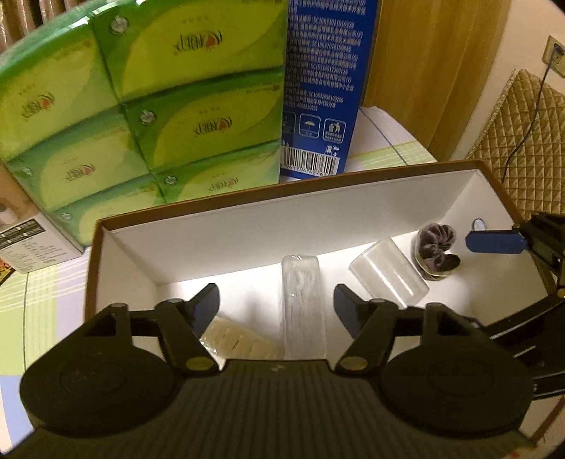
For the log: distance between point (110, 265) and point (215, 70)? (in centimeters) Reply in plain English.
A string stretched from point (110, 265) to point (215, 70) would measure 15.2 centimeters.
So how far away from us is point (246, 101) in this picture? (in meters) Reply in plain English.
The camera is separated from point (246, 101) by 0.182 meters.
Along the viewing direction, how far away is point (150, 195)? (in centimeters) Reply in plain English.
The camera sees point (150, 195) at a depth of 22.8 centimeters.
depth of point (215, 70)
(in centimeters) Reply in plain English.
From the viewpoint of this photo, point (215, 70) is 15.1 centimeters away.
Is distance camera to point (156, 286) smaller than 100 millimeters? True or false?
False
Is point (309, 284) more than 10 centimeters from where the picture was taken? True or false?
True
